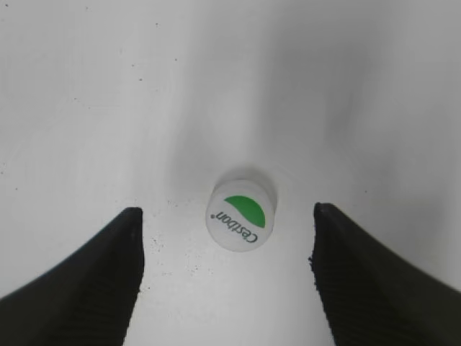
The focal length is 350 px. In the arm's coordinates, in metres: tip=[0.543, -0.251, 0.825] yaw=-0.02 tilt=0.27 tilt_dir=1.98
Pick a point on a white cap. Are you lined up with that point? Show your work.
White cap: pixel (240, 208)
Going straight down, the gripper lands at: (235, 206)
Gap right in the picture ≈ 0.003 m
Gap up in the picture ≈ -0.001 m
Picture right, in the arm's axes = (cos(yaw), sin(yaw)) = (cos(-0.02), sin(-0.02)) = (1.000, -0.020)
Picture up, in the arm's axes = (-sin(yaw), cos(yaw)) = (0.020, 1.000)
Move = gap right * picture right + gap up * picture up = 0.003 * (1.000, -0.020) + (-0.001) * (0.020, 1.000) = (0.003, -0.001) m
Target = tip + move = (0.543, -0.251) + (0.003, -0.001) = (0.546, -0.252) m
Length of the move = sqrt(0.003^2 + (-0.001)^2) = 0.003 m
Lined up (within 0.02 m)? 0.003 < 0.02, so yes
